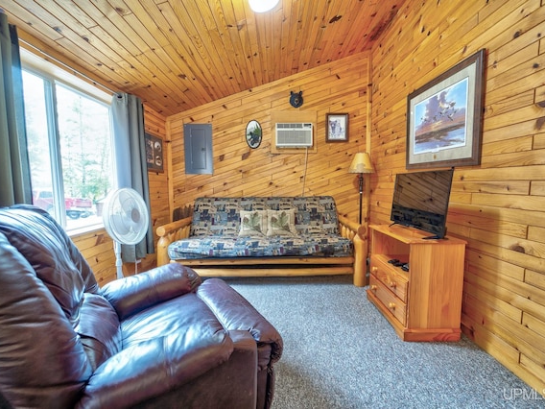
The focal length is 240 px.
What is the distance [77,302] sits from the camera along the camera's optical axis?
111 centimetres

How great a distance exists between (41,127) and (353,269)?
3.07 m

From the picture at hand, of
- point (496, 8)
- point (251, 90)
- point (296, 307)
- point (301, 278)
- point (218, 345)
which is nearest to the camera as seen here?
point (218, 345)

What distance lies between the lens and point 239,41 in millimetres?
2323

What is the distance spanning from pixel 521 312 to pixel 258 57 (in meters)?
3.05

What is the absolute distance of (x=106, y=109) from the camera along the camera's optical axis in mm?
2636

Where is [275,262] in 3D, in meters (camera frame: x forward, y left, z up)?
(2.68, -0.04, -0.64)

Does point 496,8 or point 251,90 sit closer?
point 496,8

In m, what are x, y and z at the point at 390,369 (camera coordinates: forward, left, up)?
(1.41, -0.70, -0.97)

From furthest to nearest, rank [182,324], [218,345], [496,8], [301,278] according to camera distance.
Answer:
[301,278] > [496,8] > [182,324] > [218,345]

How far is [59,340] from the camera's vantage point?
0.71m

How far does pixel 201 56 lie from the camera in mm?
2383

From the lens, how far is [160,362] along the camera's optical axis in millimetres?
754

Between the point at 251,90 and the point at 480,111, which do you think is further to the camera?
the point at 251,90

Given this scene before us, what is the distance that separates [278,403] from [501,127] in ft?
6.60

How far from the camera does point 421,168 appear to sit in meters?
2.20

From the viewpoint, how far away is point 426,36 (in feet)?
6.96

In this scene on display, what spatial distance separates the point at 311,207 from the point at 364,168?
0.84 m

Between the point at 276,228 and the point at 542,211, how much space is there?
2.28m

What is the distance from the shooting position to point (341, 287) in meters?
2.55

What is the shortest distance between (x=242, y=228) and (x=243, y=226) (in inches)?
1.1

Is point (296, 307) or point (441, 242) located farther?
point (296, 307)

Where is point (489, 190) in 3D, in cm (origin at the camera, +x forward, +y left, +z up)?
(152, -139, 9)
